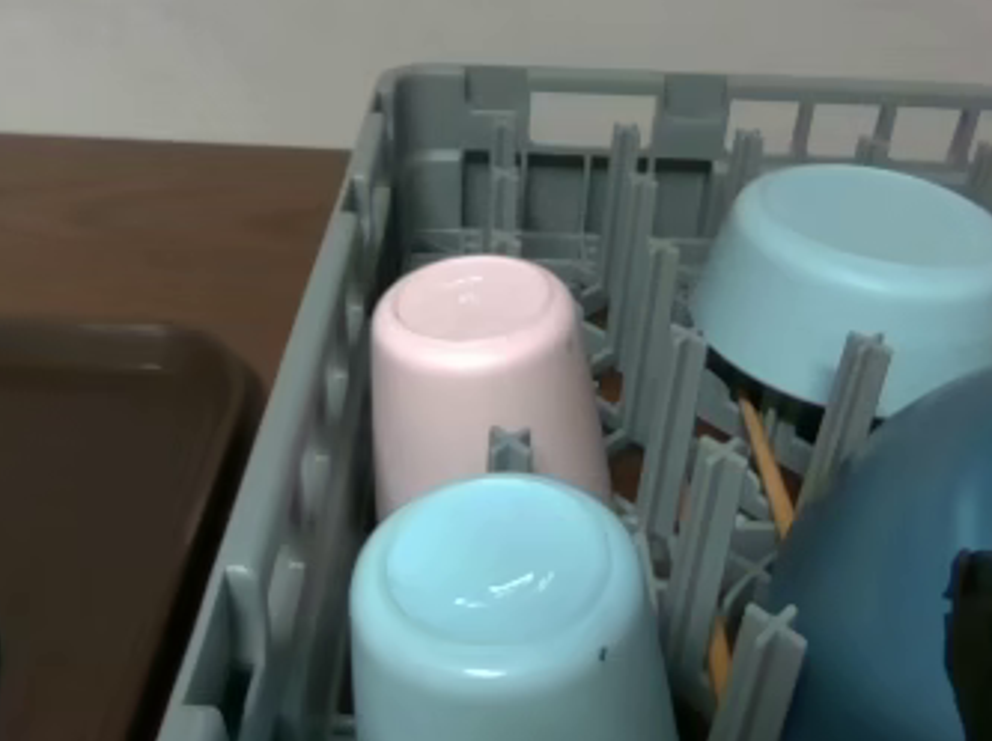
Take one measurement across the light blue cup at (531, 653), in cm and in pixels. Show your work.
Real span ≈ 5.7 cm
Endpoints: (353, 653), (659, 653)
Apparent span = 659 − 353 = 306 px
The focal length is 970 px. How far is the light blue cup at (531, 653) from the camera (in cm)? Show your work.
Distance = focal length × real span ÷ apparent span = 970 × 5.7 ÷ 306 = 18.1 cm
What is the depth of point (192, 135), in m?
0.63
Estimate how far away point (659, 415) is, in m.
0.29
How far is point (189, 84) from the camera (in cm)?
61.0
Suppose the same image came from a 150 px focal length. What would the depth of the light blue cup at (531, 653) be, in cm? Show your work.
Distance = focal length × real span ÷ apparent span = 150 × 5.7 ÷ 306 = 2.8 cm
